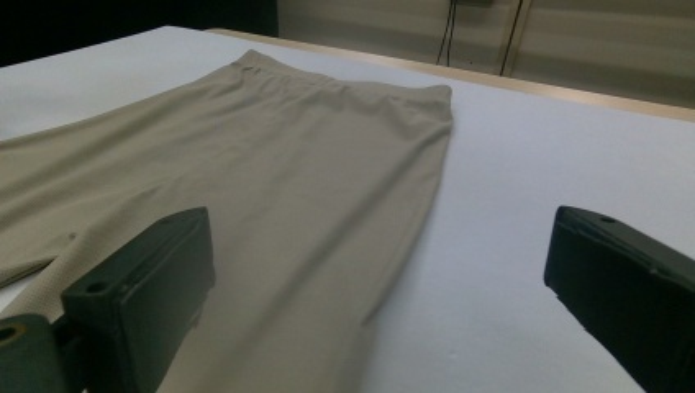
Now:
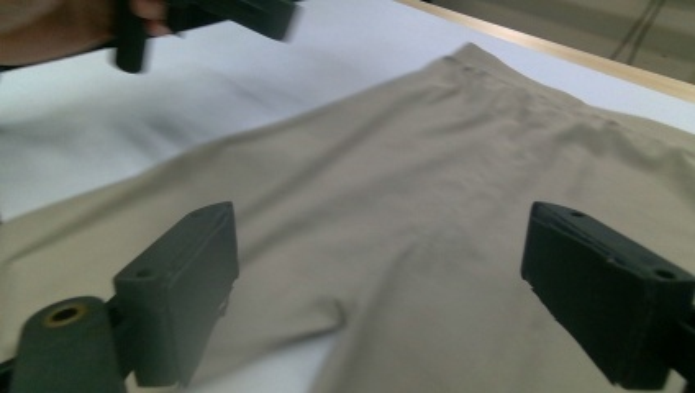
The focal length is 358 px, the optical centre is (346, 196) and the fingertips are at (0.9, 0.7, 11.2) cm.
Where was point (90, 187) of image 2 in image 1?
out of view
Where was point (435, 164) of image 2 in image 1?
[200, 136]
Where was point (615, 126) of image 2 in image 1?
[349, 89]
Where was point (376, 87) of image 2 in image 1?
[165, 92]
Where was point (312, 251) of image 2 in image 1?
[62, 208]
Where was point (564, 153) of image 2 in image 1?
[309, 112]
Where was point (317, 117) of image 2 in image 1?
[101, 120]
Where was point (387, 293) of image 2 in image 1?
[123, 222]
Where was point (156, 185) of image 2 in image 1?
out of view
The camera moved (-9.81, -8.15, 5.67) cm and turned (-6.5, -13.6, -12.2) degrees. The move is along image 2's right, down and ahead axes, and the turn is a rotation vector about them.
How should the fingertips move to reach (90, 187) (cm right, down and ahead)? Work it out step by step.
Match in image 1: out of view, so can't triangulate
Depth ≈ 24.3 cm
Right of the camera ≈ -17.6 cm
Down from the camera ≈ -0.6 cm
Offset = (right, down, depth) - fingertips = (-17.6, -0.6, 24.3) - (0.9, 0.7, 11.2) = (-18.5, -1.3, 13.1) cm
Between the fingers? no
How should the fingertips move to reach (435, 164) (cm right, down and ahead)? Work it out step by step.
Match in image 1: (200, 136)
Lens distortion: small
Without the rotation = (200, 136) rotated by (6.5, 13.6, 12.2) degrees = (308, 78)
Disparity in x = 308 - 435 = -127 px
Pixels from centre = 308 - 346 = -38 px
Depth = (focal length · move right - pixels from centre · move ahead) / disparity = (358 · (-9.81) - (-38) · 5.67) / (-127) = (-3511.98 - (-215.46)) / (-127) = -3296.52 / (-127) = 26.0 cm
Right of the camera = (x - centre x) · depth / focal length = (435 - 346) · 26.0 / 358 = 6.5 cm
Down from the camera = (y - centre y) · depth / focal length = (164 - 196) · 26.0 / 358 = -2.3 cm
Offset = (right, down, depth) - fingertips = (6.5, -2.3, 26.0) - (0.9, 0.7, 11.2) = (5.6, -3.0, 14.8) cm
Between the fingers? no
